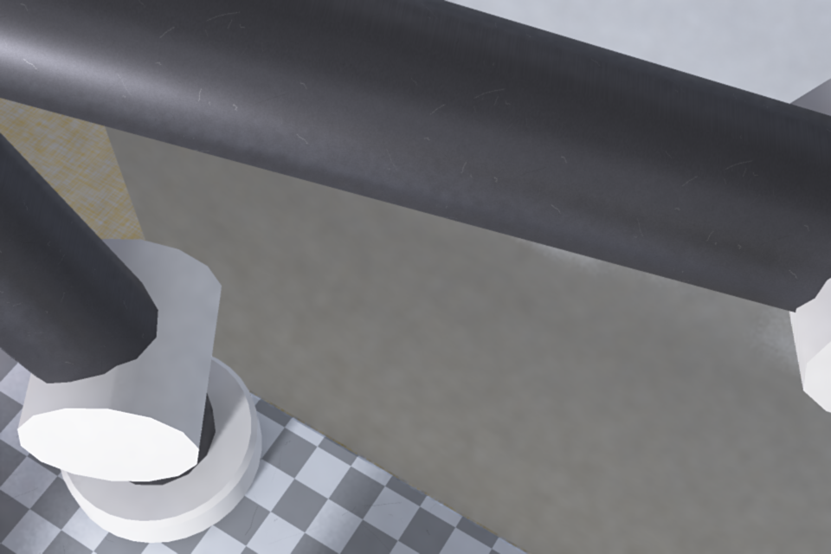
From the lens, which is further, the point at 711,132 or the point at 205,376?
the point at 205,376

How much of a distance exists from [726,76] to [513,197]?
0.43 m

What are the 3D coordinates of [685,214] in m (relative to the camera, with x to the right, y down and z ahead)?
(0.101, -0.024, 0.418)

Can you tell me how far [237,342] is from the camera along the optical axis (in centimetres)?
174.5

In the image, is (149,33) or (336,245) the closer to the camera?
(149,33)

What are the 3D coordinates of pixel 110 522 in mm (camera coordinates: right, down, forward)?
(-206, 166, 753)

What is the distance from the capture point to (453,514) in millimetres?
789

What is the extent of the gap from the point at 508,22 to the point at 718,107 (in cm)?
8.6

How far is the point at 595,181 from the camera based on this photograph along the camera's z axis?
41.2cm

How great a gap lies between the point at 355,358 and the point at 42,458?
0.87 m

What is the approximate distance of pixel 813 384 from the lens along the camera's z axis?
0.46 meters

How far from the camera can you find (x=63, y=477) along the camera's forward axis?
2.528ft

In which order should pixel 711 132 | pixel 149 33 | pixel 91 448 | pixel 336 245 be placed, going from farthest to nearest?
pixel 336 245
pixel 91 448
pixel 711 132
pixel 149 33

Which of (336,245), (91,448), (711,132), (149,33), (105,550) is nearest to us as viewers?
(149,33)

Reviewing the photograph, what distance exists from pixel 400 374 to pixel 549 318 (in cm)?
36.8

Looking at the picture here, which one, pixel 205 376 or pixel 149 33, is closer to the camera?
pixel 149 33

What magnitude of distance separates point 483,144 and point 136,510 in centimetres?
45.8

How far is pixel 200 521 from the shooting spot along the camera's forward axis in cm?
76.4

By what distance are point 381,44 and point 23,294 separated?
10.64 inches

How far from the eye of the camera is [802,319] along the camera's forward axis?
44.9 cm

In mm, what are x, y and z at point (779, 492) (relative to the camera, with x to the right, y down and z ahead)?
(387, 230, 1186)

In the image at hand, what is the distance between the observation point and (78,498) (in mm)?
761

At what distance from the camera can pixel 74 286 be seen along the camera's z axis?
0.59 m
